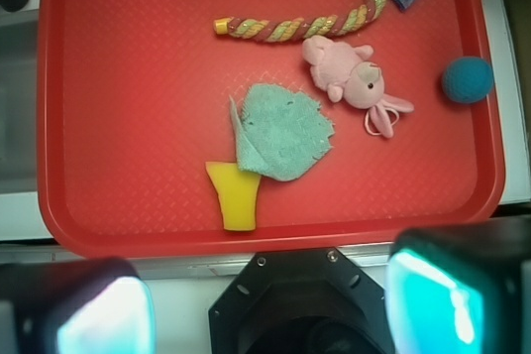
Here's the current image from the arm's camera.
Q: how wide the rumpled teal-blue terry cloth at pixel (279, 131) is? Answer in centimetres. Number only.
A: 8.8
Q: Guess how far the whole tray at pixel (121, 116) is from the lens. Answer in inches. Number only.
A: 11.2
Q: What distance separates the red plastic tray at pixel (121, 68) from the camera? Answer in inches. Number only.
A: 11.4
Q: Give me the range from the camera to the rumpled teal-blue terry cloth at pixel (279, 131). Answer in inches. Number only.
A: 10.8
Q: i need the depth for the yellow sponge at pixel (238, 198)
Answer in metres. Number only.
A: 0.259
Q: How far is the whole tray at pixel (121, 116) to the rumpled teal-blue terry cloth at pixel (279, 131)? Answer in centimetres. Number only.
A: 14.1
